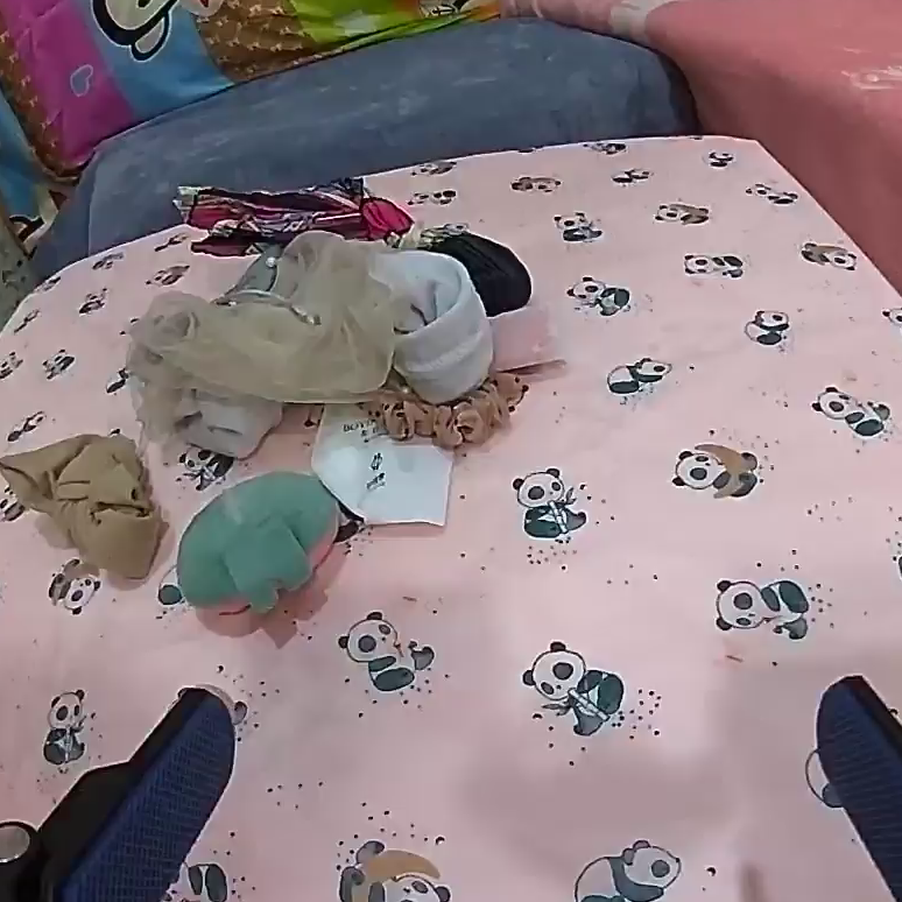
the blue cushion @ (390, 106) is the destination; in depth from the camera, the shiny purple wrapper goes farther
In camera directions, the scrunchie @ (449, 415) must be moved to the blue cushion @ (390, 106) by 11.5 centimetres left, 39.1 centimetres up and 41.6 centimetres forward.
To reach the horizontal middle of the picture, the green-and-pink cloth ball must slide right.
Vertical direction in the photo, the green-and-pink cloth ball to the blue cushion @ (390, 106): up.
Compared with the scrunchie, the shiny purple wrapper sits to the left in the photo.
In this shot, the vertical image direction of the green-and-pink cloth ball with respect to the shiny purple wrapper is down.
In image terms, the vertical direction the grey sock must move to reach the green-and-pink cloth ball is down.
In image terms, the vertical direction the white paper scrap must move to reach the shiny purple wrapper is up.
